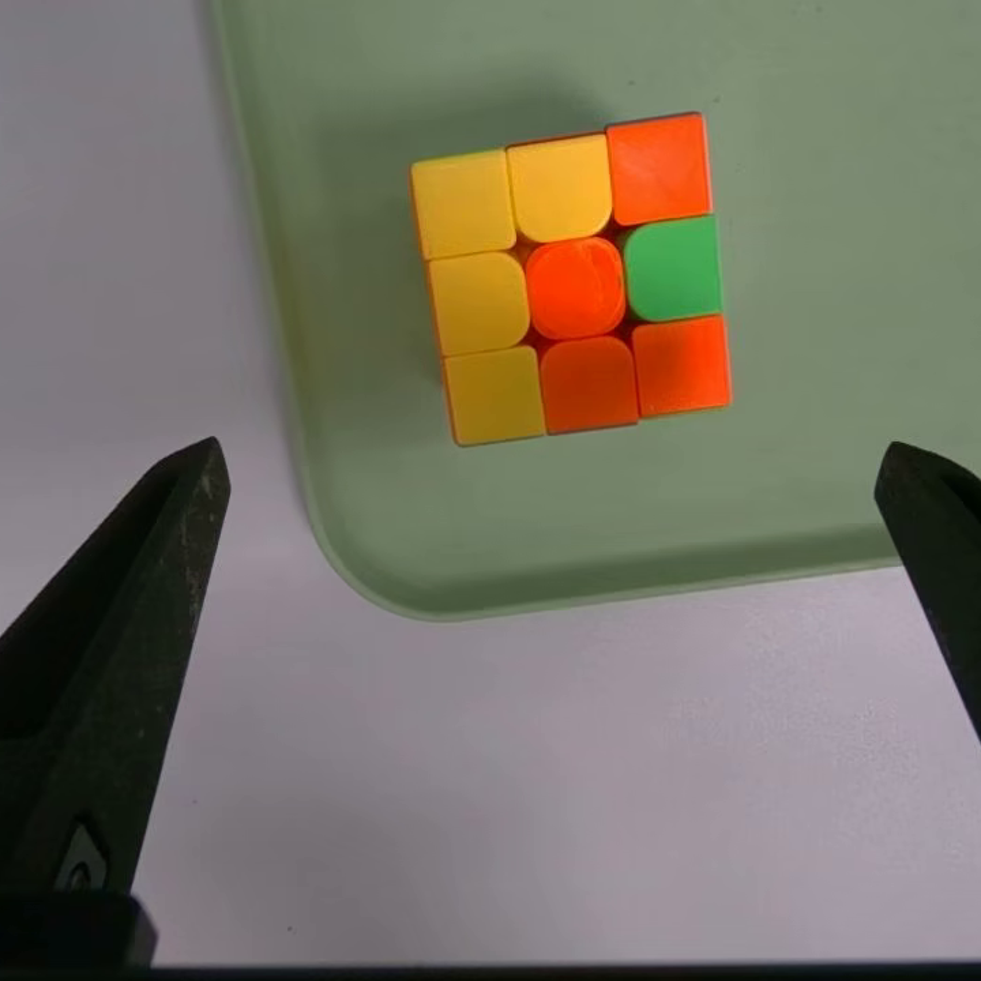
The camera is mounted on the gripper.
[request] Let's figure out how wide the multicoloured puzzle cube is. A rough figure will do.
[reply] 6 cm
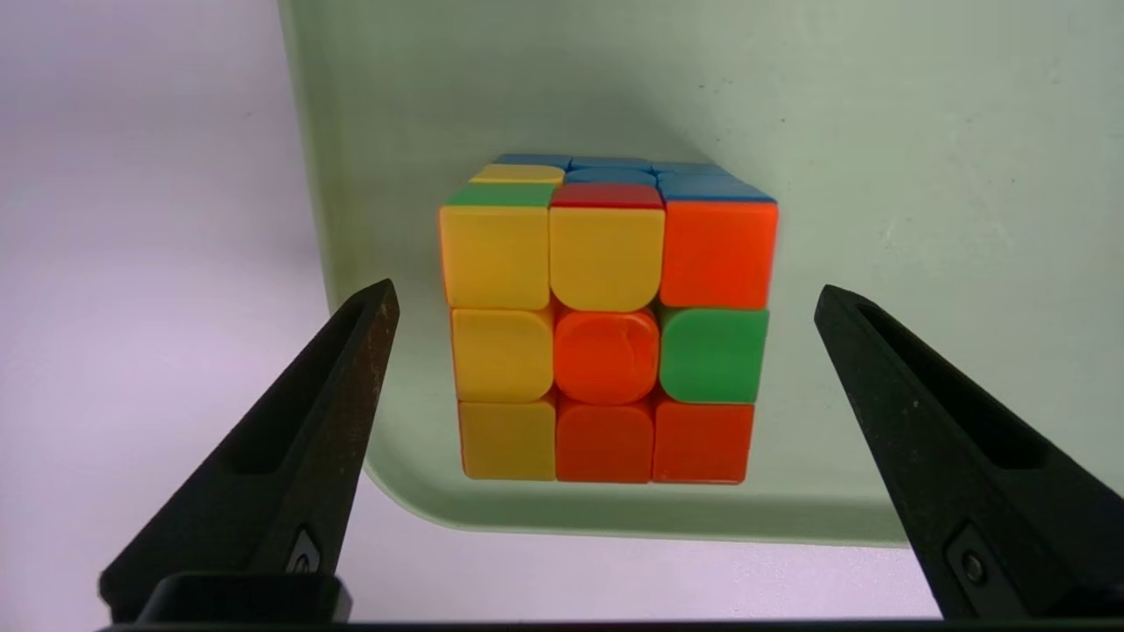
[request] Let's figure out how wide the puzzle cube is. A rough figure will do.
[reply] 2 cm
